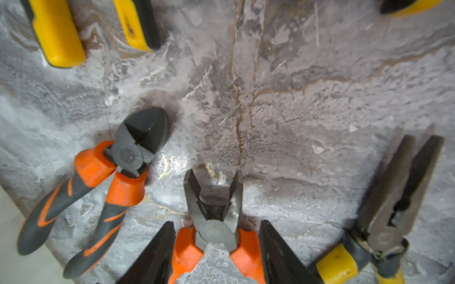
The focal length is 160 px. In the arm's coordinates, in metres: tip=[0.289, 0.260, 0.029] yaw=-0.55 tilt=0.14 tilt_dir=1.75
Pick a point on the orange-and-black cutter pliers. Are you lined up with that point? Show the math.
Orange-and-black cutter pliers: pixel (141, 134)
Spot straight below the gripper: (220, 228)
Error right in the image ~ -0.043 m
Error up in the image ~ 0.053 m
Image right, in the arm's axes = (cos(yaw), sin(yaw)) = (cos(-0.55), sin(-0.55)) = (0.853, -0.523)
Image up, in the arm's axes = (-sin(yaw), cos(yaw)) = (0.523, 0.853)
Move = error right * image right + error up * image up = -0.043 * (0.853, -0.523) + 0.053 * (0.523, 0.853) = (-0.009, 0.068) m
New position = tip + move = (0.289, 0.260) + (-0.009, 0.068) = (0.280, 0.328) m
Length of the move = sqrt((-0.009)**2 + 0.068**2) = 0.069 m
Lined up (within 0.02 m)? 0.069 >= 0.02, so no
